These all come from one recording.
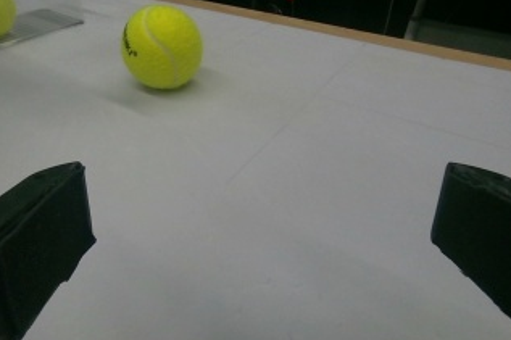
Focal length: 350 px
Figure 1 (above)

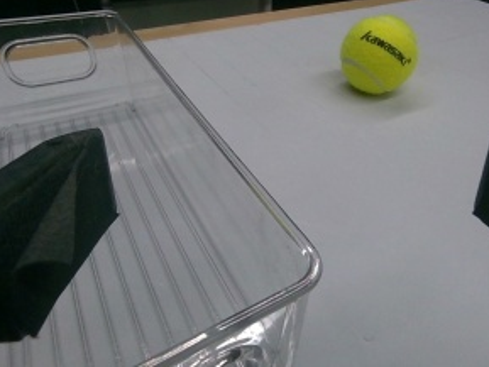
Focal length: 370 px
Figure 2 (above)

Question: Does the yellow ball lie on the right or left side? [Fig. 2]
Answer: Right

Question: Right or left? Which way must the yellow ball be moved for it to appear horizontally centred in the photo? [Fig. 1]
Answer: Right

